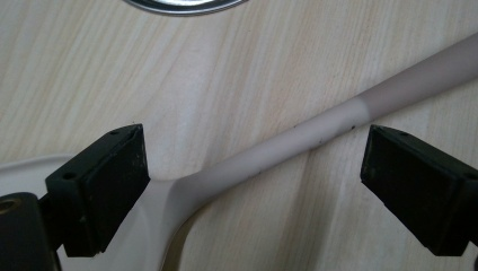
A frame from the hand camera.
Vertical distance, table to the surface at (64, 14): 0.000 metres
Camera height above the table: 0.131 metres
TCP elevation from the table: 0.022 metres
